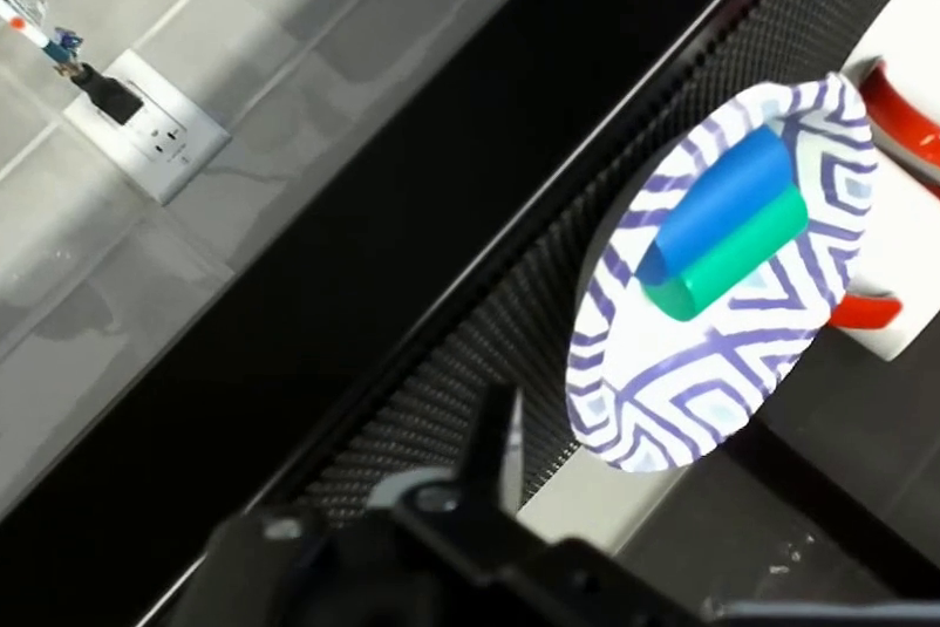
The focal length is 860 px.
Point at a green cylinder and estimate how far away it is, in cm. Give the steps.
Position in the image: (734, 252)
Edge pixels: (660, 308), (805, 209)
Apparent size = √((805 - 660)² + (308 - 209)²) = 176 px
Real size ≈ 6.3 cm
Distance from the camera = focal length · real size / apparent size = 860 · 6.3 / 176 = 30.8 cm
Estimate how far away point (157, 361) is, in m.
0.22
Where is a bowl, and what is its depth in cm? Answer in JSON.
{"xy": [734, 363], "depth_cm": 34.3}
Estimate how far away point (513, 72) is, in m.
0.23
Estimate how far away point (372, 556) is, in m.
0.11
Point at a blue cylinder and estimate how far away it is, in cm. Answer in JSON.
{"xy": [716, 208], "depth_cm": 27.0}
